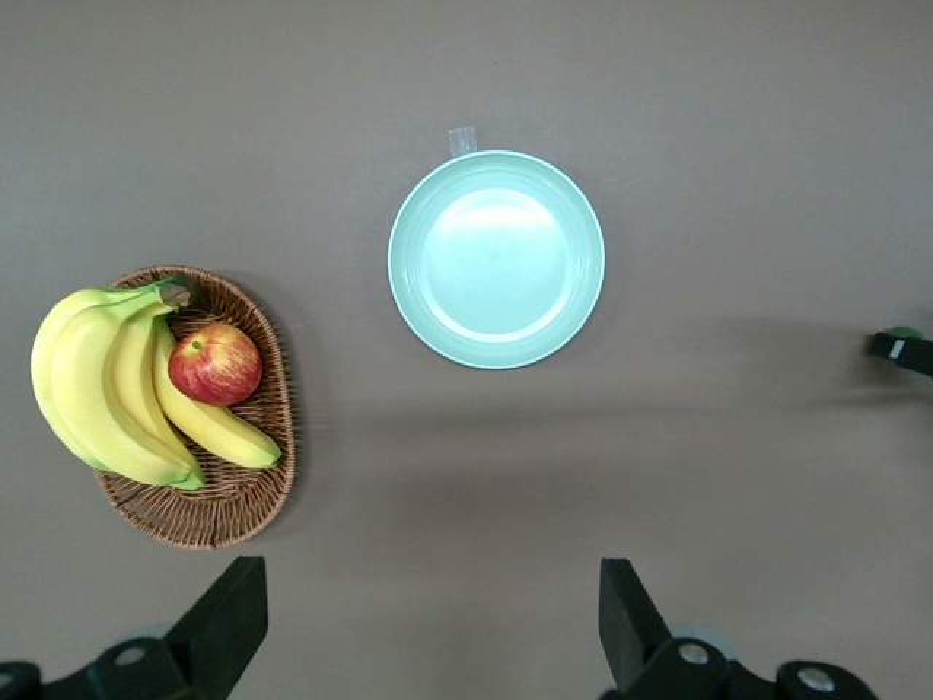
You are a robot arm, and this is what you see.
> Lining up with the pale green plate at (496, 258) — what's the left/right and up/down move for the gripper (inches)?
For the TCP to aim directly at the pale green plate, the required in-plane correction is 1 inch to the right and 5 inches up.
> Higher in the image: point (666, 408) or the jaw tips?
In the image, point (666, 408) appears higher than the jaw tips.
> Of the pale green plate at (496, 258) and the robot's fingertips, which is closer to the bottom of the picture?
The robot's fingertips are closer to the bottom edge than the pale green plate at (496, 258).
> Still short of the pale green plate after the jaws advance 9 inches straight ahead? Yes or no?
Yes
